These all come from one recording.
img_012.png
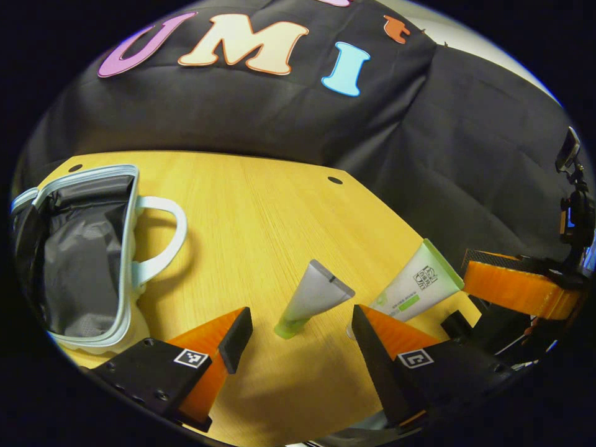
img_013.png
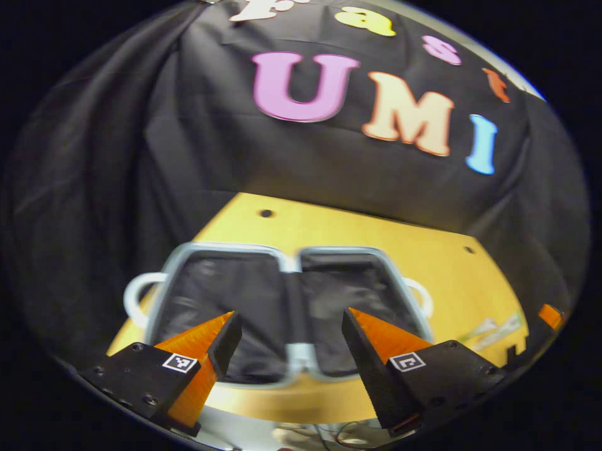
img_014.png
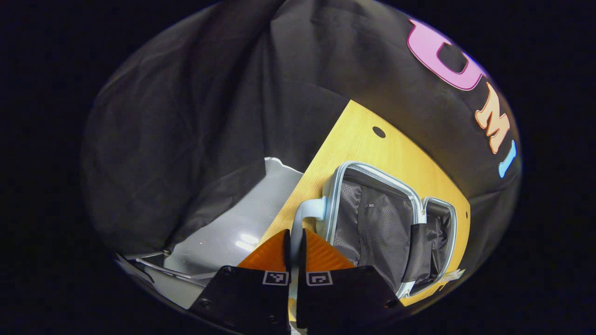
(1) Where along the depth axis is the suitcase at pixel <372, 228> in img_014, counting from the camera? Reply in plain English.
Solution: The suitcase at pixel <372, 228> in img_014 sits about 0.223 meters away.
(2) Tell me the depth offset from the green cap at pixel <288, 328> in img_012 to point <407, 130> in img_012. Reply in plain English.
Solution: My estimate is 0.562 meters.
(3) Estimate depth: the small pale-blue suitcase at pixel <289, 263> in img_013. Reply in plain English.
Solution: Its depth is about 0.382 meters.
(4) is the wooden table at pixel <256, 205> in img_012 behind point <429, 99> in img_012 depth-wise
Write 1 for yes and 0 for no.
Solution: 0
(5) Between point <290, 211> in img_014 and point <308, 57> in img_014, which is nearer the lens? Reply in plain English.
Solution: Point <290, 211> in img_014, it seems.
